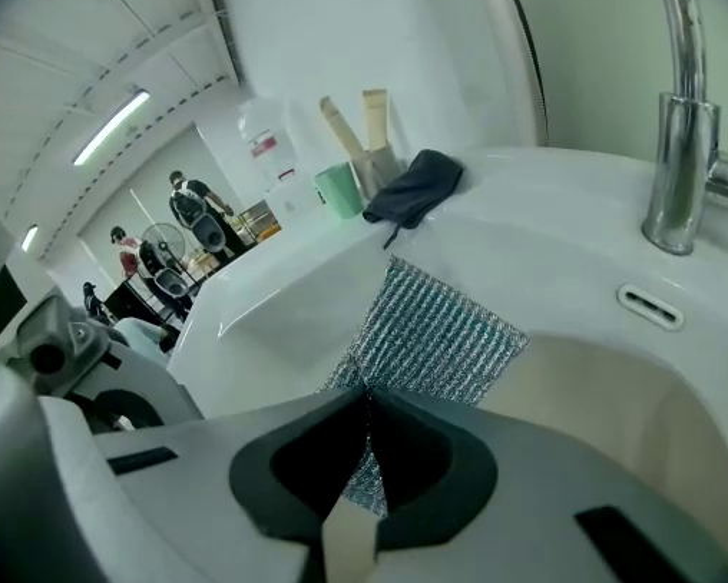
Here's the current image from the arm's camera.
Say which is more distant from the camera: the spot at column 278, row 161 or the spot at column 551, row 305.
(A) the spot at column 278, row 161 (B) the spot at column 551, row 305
A
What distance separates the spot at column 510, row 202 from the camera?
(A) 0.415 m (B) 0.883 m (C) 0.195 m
C
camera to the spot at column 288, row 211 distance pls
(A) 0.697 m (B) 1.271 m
B
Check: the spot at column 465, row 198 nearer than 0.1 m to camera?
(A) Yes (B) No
B
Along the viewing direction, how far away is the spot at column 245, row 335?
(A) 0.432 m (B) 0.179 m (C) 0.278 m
C
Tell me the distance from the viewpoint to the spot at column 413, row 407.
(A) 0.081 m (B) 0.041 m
A
